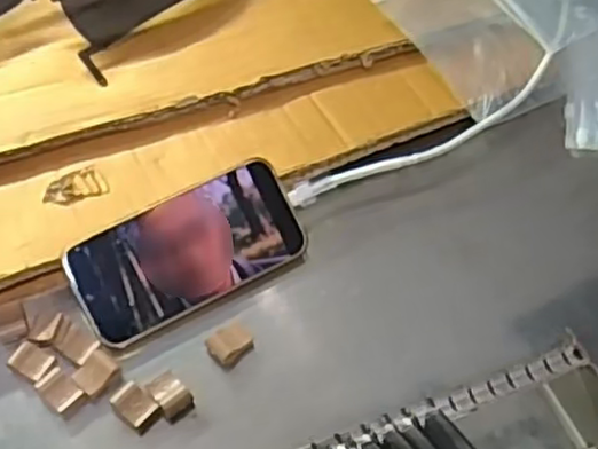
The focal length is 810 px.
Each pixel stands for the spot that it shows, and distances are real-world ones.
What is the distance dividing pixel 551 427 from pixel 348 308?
155mm

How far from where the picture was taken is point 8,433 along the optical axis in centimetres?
49.1

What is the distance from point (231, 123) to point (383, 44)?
0.141 meters

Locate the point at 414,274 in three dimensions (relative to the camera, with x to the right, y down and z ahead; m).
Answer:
(0.080, 0.035, 0.565)

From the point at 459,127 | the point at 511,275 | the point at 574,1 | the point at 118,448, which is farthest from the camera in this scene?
the point at 574,1

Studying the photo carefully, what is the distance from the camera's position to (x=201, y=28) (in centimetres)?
65.1

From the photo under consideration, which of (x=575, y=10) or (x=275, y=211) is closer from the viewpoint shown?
(x=275, y=211)

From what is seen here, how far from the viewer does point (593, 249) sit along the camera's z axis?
579 mm

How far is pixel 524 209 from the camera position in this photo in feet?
1.942

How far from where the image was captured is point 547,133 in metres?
0.646

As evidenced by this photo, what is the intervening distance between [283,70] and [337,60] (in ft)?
0.143

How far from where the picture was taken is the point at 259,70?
0.638m

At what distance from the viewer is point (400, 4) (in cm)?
67.3

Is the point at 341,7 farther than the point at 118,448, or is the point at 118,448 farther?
the point at 341,7

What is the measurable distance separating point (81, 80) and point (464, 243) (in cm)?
30.6

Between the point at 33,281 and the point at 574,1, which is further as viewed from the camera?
the point at 574,1

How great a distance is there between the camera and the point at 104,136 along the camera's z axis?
1.945ft

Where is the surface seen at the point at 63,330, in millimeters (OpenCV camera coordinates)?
(-155, 70, 522)

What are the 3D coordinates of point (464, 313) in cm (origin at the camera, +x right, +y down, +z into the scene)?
(11.2, 6.0, 54.6)

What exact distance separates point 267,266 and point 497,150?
0.207 meters

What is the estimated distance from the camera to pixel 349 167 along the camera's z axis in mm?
603

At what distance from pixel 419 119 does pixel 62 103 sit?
0.268 meters

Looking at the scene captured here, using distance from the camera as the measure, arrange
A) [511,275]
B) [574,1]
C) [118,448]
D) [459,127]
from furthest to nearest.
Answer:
[574,1]
[459,127]
[511,275]
[118,448]
